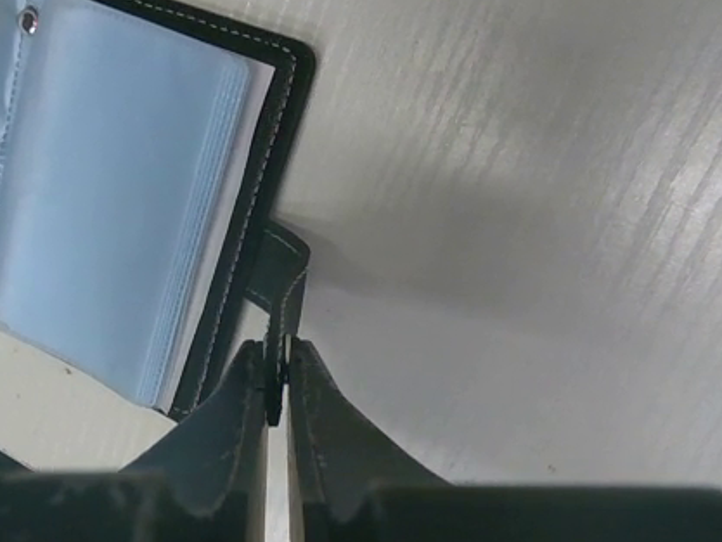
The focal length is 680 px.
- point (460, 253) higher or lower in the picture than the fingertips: higher
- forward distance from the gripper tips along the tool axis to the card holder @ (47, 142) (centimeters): 5
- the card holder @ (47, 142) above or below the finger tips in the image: above
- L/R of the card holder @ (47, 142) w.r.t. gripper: left
